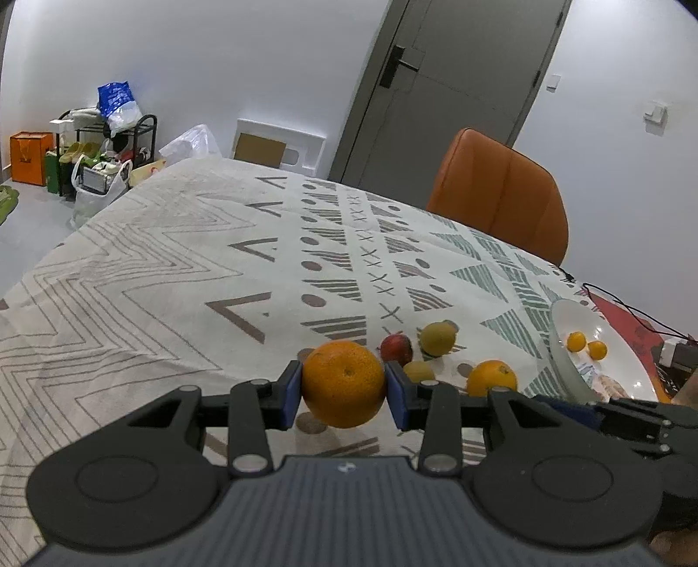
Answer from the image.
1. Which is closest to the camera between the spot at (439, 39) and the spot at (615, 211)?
The spot at (615, 211).
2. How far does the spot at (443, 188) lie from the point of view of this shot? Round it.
Around 64 centimeters.
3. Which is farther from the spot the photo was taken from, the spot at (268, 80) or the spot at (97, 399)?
The spot at (268, 80).
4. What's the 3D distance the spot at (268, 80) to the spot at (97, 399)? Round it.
Around 162 centimeters.
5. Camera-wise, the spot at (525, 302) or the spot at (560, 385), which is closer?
The spot at (560, 385).
